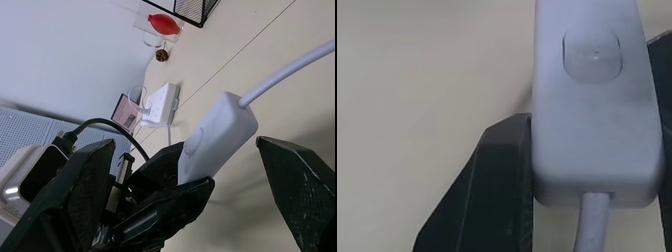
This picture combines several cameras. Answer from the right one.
The switch at (591, 88) appears at a camera distance of 3.7in.
The depth at the surface at (489, 101) is 8.4in.
Seen from the camera, the surface at (472, 100) lies at a depth of 8.4in.
